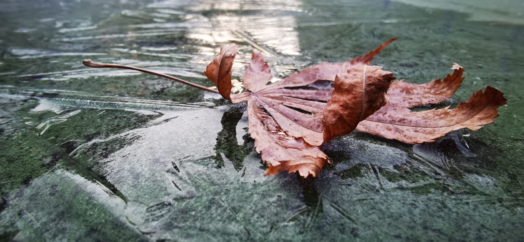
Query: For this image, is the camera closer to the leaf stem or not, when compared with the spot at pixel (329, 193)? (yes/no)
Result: no
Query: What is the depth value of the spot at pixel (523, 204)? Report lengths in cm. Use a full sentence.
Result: The camera sees the spot at pixel (523, 204) at a depth of 7.1 centimetres.
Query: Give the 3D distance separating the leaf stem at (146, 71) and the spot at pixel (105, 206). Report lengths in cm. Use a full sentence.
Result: As the crow flies, the leaf stem at (146, 71) to the spot at pixel (105, 206) is 4.1 centimetres.
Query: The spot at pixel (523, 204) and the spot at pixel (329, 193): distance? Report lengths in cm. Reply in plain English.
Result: Straight-line distance, the spot at pixel (523, 204) to the spot at pixel (329, 193): 3.7 centimetres.
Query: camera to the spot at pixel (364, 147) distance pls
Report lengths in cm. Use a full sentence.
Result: The estimated depth of the spot at pixel (364, 147) from the camera is 8.7 centimetres.
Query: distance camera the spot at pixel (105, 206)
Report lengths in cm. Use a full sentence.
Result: Seen from the camera, the spot at pixel (105, 206) lies at a depth of 7.1 centimetres.
